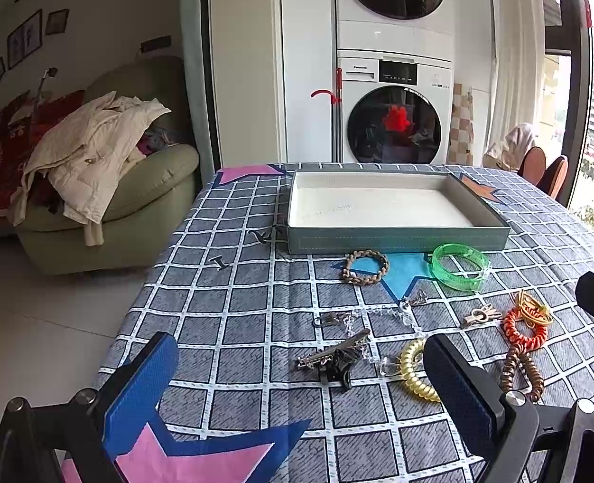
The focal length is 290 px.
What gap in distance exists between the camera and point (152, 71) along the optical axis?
1.278 m

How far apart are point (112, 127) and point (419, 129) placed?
4.675 feet

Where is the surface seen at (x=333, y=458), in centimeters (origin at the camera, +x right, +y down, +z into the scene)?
(2.3, 13.6, 14.6)

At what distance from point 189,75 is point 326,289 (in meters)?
1.177

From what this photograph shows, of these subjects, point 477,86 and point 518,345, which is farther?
point 477,86

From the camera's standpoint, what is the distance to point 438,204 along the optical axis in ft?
1.470

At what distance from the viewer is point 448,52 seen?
3.632 ft

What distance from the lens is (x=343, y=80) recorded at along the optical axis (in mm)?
1255

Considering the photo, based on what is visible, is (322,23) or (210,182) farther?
(322,23)

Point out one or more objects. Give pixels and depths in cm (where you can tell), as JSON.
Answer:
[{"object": "sofa", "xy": [125, 211], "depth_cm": 94.7}, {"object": "braided bracelet", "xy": [365, 266]}, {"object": "empty grey-green tray", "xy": [396, 239], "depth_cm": 32.4}, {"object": "green bangle", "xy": [458, 266]}, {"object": "clear bead chain", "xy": [384, 312]}, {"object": "metal hair clip", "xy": [332, 356], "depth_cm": 20.9}]

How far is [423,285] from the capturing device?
0.929ft

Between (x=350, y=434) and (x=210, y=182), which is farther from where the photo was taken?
(x=210, y=182)

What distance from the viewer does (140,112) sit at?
1018 millimetres

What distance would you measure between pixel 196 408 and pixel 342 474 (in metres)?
0.115

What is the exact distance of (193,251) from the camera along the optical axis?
36.2 cm

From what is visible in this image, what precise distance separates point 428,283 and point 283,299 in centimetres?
15.2

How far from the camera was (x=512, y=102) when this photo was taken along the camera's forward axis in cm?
102.6

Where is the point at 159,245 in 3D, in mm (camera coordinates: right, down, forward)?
(-536, 14, 1052)
